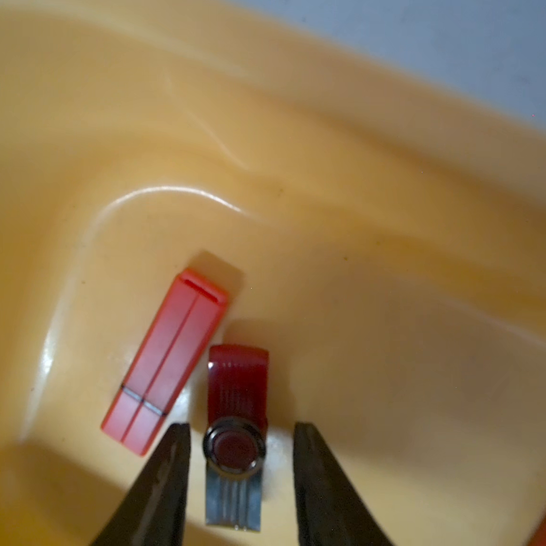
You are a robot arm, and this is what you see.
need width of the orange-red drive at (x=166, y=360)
0.6 inches.
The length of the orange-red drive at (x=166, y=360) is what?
2.2 inches.
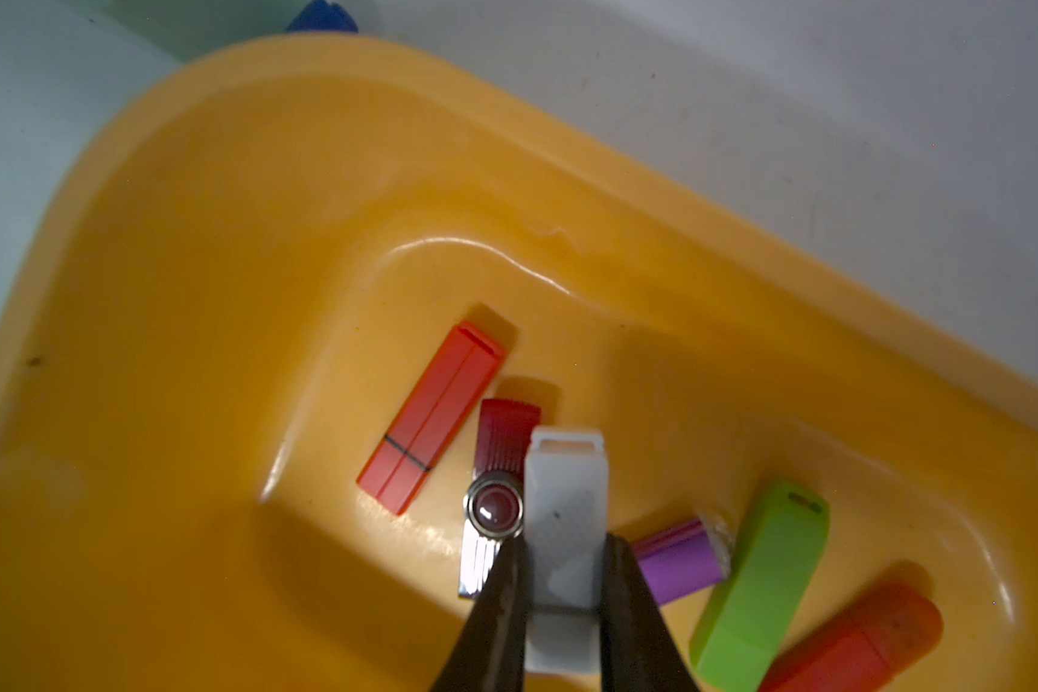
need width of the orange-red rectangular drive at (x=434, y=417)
0.7 inches.
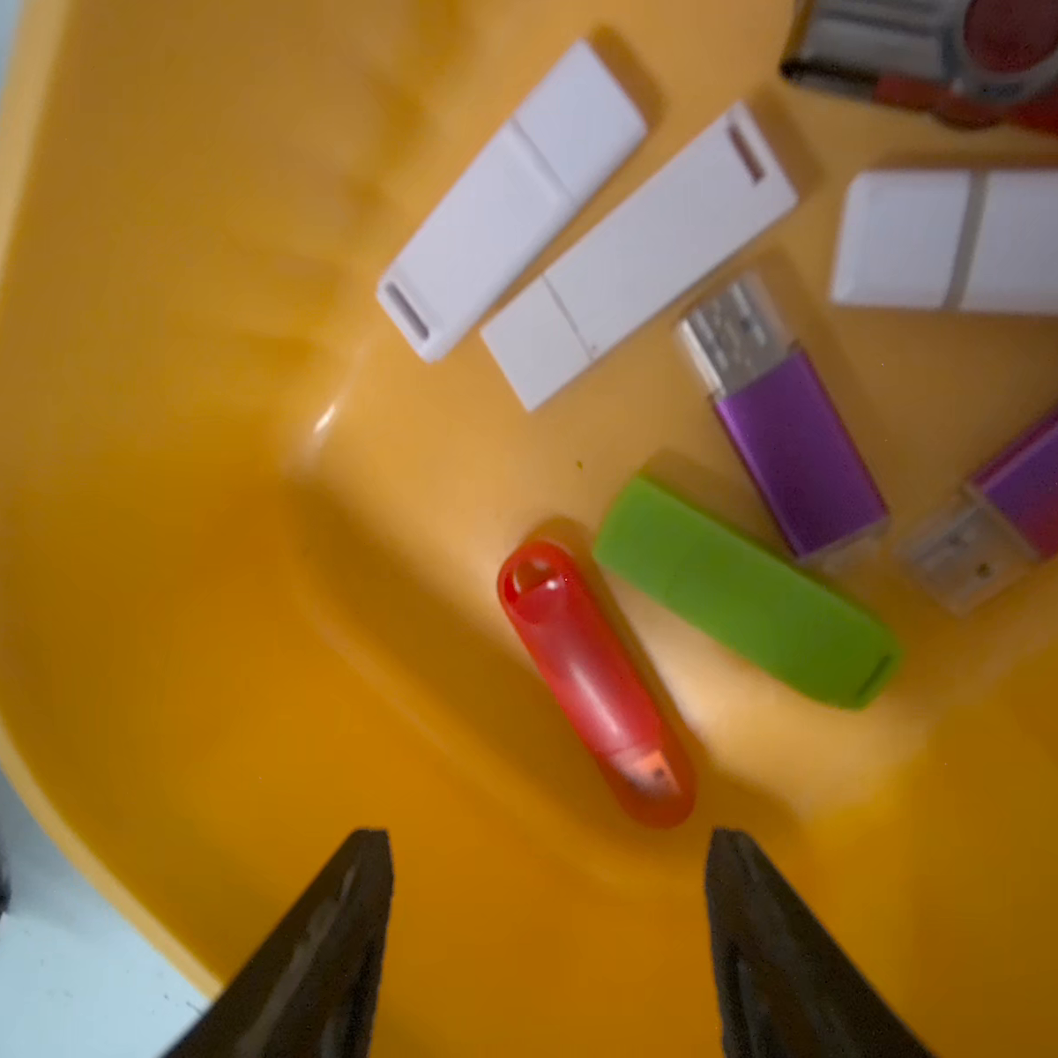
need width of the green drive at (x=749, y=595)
0.8 inches.
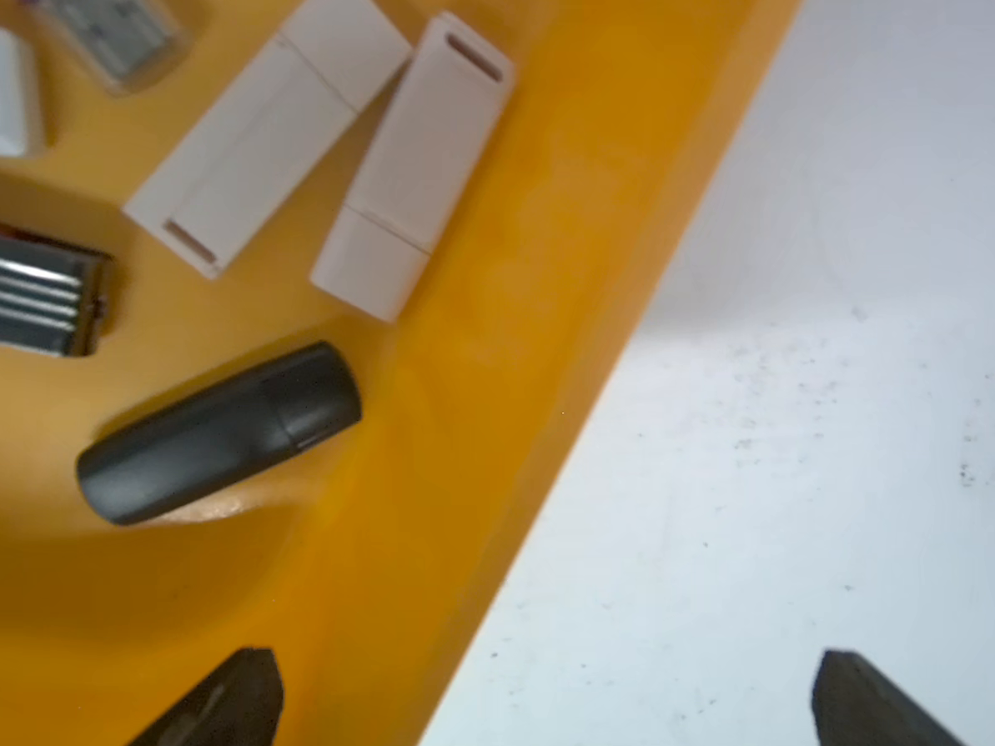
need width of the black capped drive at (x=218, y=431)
0.7 inches.
